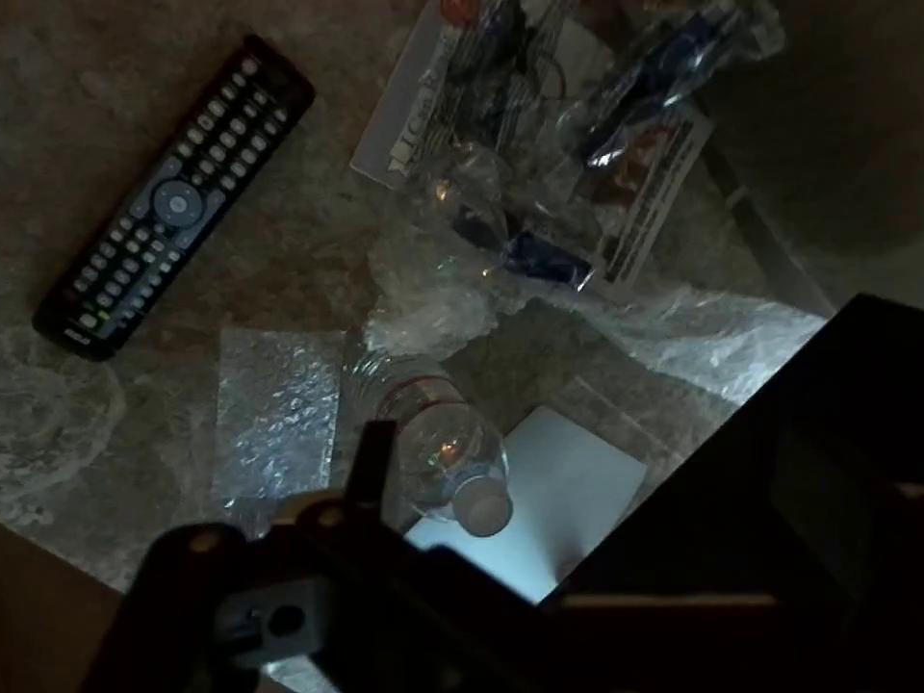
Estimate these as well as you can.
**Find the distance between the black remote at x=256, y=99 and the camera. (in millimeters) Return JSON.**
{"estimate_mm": 397}

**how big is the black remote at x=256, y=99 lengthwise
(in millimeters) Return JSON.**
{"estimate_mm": 210}

